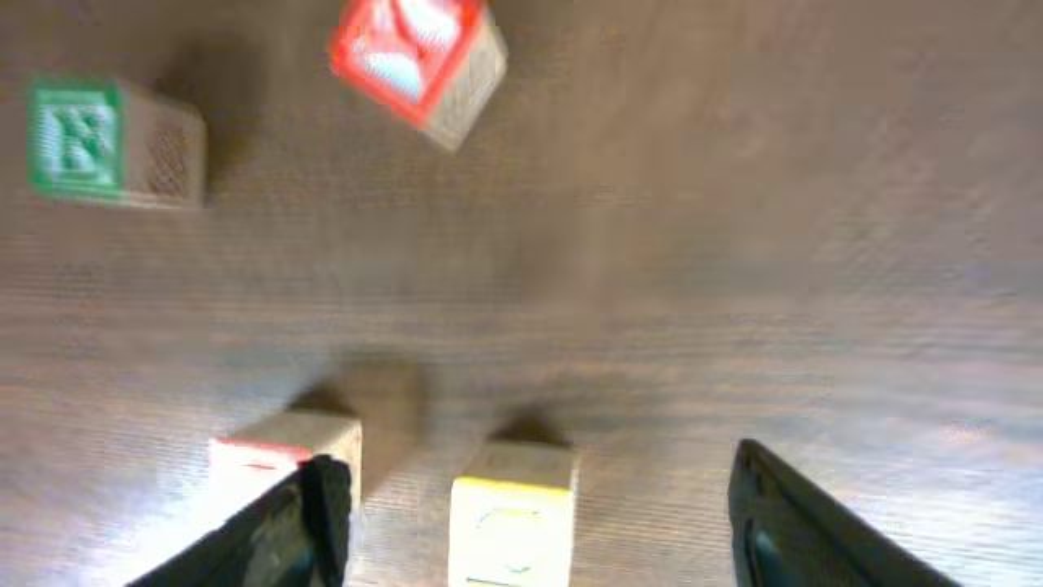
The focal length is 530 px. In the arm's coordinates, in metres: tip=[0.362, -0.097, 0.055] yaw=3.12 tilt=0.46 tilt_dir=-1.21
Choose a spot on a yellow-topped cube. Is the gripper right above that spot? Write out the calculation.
Yellow-topped cube: pixel (515, 486)
Going straight down, the gripper lands at: (557, 402)
Gap right in the image ≈ -0.007 m
Gap up in the image ≈ -0.016 m
Image right, in the arm's axes = (cos(yaw), sin(yaw)) = (cos(3.12), sin(3.12)) = (-1.000, 0.022)
Image up, in the arm's axes = (-sin(yaw), cos(yaw)) = (-0.022, -1.000)
Move = gap right · image right + gap up · image up = -0.007 · (-1.000, 0.022) + (-0.016) · (-0.022, -1.000) = (0.007, 0.016) m
Target = tip + move = (0.362, -0.097) + (0.007, 0.016) = (0.369, -0.081) m
Length of the move = √(0.007² + 0.016²) = 0.017 m
Lined up (within 0.02 m)? 0.017 < 0.02, so yes
